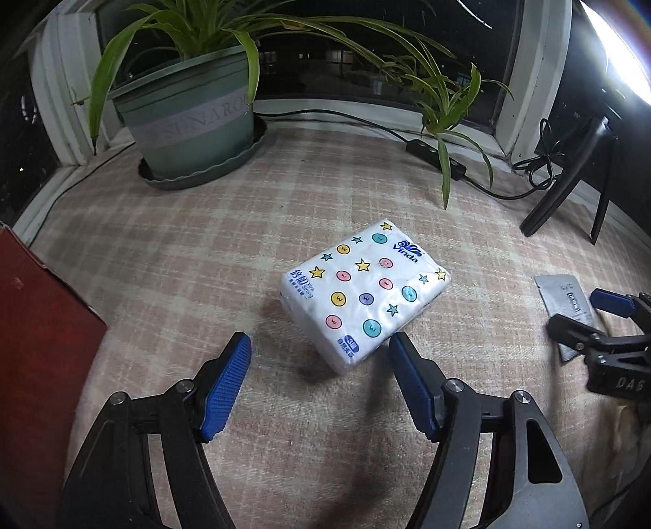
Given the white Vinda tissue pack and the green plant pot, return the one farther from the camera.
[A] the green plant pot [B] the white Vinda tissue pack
[A] the green plant pot
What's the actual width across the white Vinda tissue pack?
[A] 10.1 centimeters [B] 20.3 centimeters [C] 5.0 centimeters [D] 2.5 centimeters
[C] 5.0 centimeters
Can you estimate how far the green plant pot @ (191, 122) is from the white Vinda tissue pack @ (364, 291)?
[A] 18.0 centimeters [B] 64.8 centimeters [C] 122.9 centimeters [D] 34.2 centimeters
[A] 18.0 centimeters
